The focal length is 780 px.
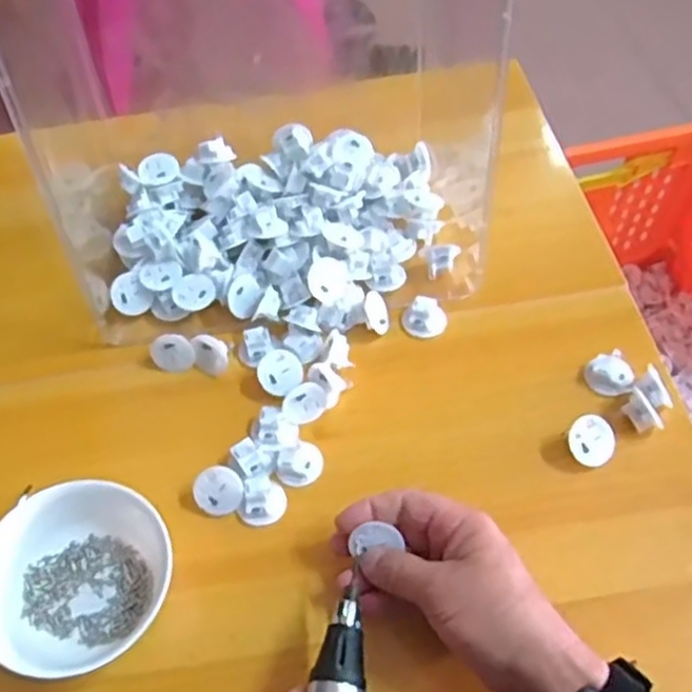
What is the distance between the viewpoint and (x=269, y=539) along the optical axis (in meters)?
0.51

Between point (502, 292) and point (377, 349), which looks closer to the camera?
point (377, 349)

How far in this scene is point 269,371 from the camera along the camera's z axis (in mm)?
555

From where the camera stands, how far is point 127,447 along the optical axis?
0.54 m

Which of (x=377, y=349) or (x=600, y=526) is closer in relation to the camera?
(x=600, y=526)

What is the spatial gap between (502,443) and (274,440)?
0.514ft

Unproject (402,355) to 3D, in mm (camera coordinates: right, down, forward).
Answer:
(42, 7, 583)

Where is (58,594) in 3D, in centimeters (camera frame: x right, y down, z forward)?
(-18.0, 15.6, 48.4)

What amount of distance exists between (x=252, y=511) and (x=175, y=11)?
35.9 cm

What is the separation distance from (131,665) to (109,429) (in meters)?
0.16

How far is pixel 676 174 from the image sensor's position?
1071 mm

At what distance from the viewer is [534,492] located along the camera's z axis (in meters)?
0.53

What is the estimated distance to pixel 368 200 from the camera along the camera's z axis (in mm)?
627

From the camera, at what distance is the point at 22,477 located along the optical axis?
537 mm

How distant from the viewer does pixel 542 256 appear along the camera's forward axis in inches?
25.87

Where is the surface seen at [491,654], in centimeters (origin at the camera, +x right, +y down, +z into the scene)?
(7.3, 15.6, 40.1)

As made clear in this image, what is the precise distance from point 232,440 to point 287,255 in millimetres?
153

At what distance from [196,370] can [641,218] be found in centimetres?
80.4

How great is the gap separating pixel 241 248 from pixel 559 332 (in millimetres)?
250

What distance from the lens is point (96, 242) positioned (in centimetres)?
60.1

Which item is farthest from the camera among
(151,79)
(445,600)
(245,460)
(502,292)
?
(502,292)

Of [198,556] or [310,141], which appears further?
[310,141]

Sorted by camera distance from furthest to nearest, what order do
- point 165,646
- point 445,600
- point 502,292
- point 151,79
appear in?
point 502,292 → point 151,79 → point 165,646 → point 445,600
